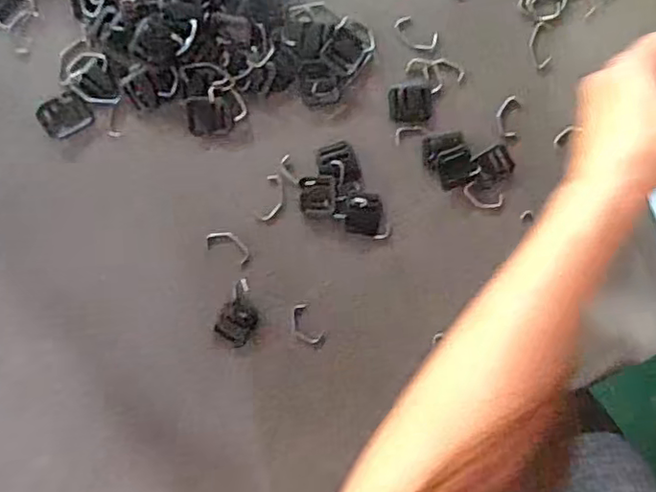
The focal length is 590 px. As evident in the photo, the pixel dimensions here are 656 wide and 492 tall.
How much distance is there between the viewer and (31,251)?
51.7 centimetres

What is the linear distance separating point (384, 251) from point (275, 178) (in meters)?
0.107

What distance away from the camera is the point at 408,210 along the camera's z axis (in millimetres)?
490

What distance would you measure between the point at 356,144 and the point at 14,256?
0.276 m

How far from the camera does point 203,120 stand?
486 mm

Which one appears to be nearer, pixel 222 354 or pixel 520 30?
pixel 520 30

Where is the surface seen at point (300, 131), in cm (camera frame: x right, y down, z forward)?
(-2.0, -9.3, 48.4)

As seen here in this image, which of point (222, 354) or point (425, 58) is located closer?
point (425, 58)

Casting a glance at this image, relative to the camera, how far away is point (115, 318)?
0.533 meters

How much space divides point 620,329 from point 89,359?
44.3 cm

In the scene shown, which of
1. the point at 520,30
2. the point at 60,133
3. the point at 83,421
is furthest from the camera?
the point at 83,421

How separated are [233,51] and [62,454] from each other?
1.185 ft

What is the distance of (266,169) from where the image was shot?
1.617ft

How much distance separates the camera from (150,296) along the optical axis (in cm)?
52.7

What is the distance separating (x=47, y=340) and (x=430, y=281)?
1.021 ft

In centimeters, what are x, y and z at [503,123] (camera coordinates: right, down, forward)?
(14.6, -10.2, 47.0)

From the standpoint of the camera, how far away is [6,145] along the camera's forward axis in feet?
1.651

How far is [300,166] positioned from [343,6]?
134 millimetres

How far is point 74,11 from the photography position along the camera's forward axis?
18.82 inches

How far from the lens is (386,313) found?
510 millimetres

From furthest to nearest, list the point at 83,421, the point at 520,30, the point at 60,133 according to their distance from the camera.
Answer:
the point at 83,421
the point at 60,133
the point at 520,30

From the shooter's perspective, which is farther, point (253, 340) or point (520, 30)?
point (253, 340)

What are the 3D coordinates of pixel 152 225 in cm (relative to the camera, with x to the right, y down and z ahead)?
(-13.5, -1.9, 51.1)
